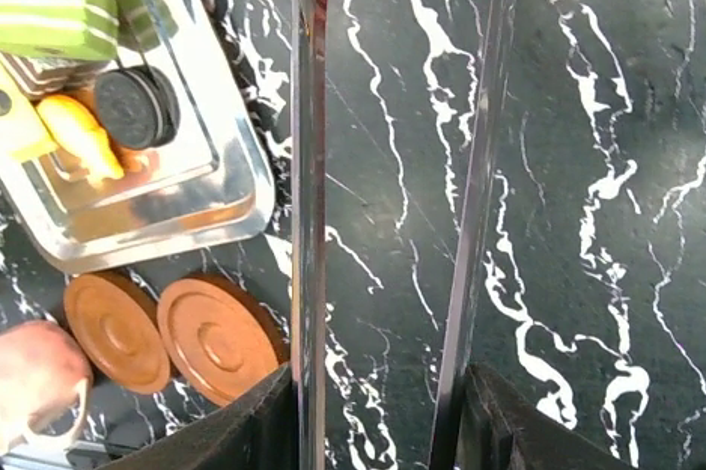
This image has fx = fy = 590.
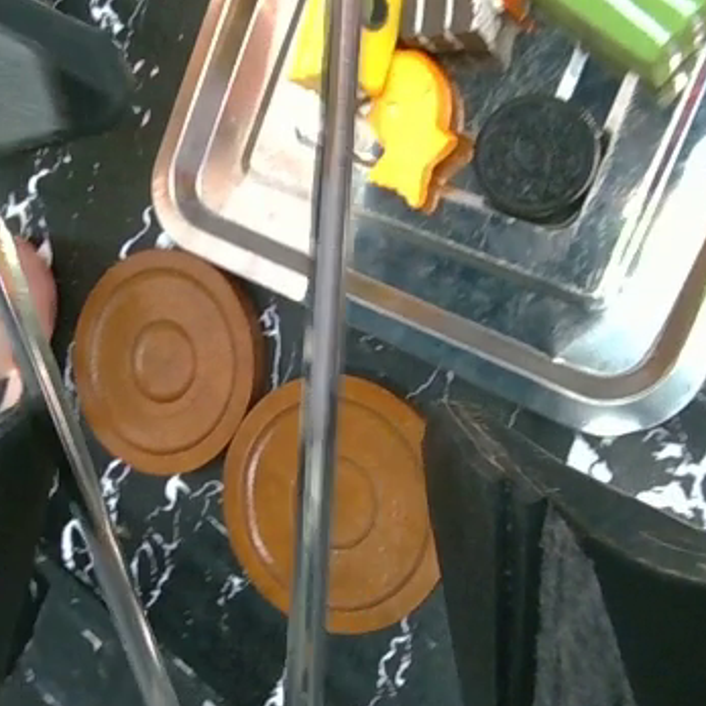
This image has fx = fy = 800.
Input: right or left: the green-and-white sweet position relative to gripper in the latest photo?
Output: right
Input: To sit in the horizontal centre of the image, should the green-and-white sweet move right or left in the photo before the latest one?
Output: right
